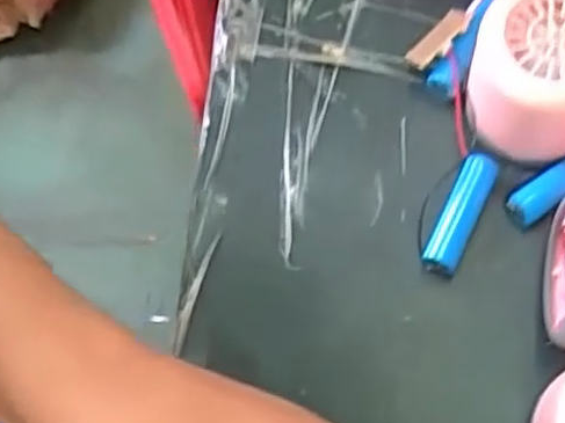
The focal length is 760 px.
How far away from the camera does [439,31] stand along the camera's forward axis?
32.3 cm

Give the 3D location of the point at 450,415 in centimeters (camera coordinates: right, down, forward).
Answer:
(6.6, 8.1, 28.9)

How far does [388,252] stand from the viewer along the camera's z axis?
1.005 ft

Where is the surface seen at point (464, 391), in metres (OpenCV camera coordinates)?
(0.072, 0.071, 0.289)

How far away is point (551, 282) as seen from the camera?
290 millimetres

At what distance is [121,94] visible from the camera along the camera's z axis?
1.22 metres

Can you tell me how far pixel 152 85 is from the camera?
121.0 cm

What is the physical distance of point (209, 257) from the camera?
12.37 inches

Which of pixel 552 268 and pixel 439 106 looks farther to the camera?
pixel 439 106

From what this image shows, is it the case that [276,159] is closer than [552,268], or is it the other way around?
[552,268]

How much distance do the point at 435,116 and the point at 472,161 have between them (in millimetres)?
35

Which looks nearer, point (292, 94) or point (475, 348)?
point (475, 348)

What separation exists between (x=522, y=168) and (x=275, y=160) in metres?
0.10

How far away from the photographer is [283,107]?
336mm

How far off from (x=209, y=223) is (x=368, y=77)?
0.10m

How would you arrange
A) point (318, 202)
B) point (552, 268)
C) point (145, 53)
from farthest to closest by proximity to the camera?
point (145, 53) → point (318, 202) → point (552, 268)

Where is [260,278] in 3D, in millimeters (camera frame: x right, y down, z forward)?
(-8, 27, 309)

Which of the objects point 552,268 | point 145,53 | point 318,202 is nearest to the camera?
point 552,268

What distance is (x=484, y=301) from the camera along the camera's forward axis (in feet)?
0.98

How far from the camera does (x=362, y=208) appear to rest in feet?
1.04

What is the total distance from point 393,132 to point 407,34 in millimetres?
47

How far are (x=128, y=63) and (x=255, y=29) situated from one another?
2.936ft

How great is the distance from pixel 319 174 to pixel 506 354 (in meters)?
0.11
